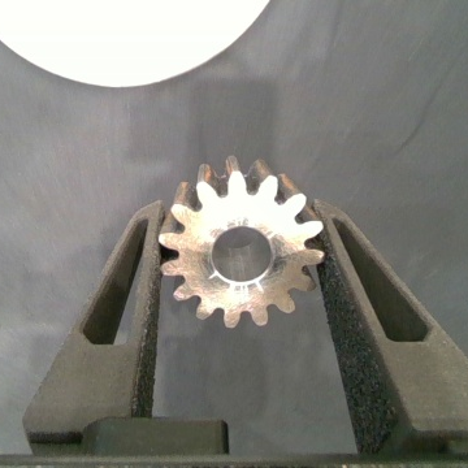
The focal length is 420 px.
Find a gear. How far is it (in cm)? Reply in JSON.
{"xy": [241, 209], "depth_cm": 9.9}
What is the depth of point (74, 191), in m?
0.180
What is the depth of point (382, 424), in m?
0.071
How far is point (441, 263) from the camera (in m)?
0.181
